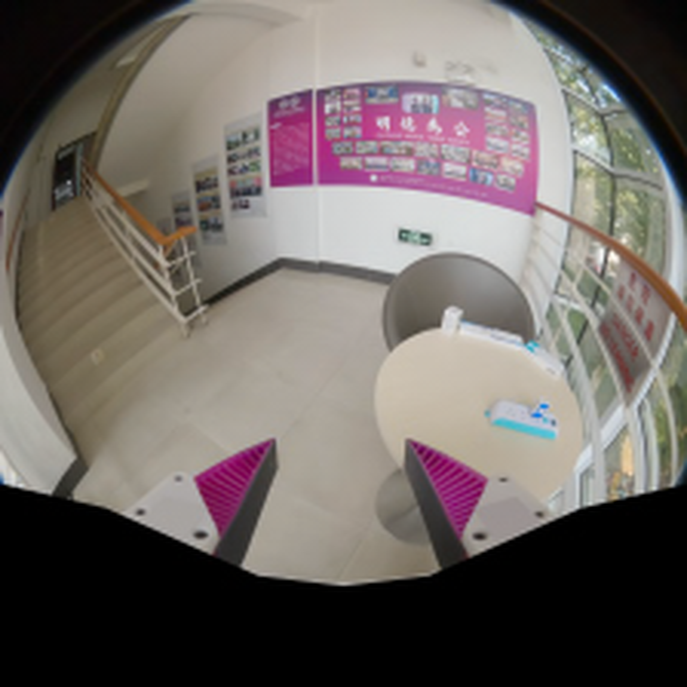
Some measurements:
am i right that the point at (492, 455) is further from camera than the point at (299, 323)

No.

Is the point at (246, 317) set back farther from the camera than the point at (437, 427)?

Yes.

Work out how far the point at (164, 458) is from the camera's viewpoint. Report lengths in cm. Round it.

120

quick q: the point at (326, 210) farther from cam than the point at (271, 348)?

Yes.

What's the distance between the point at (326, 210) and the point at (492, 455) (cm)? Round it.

281

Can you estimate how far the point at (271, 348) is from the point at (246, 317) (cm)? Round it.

58

